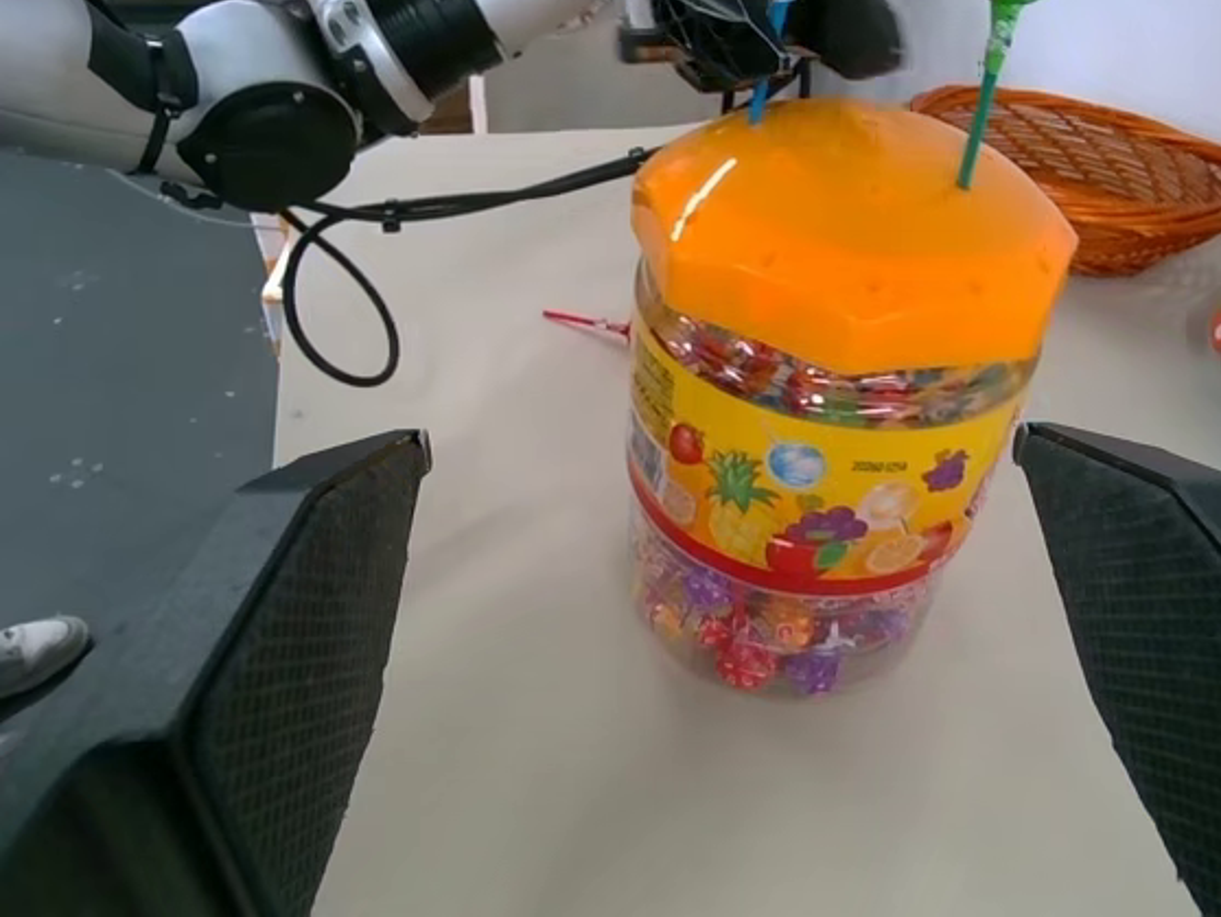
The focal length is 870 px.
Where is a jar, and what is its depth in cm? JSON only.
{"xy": [843, 309], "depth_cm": 23.4}
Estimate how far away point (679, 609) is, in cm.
33.7
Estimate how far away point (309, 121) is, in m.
0.331
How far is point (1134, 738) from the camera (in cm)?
7.7
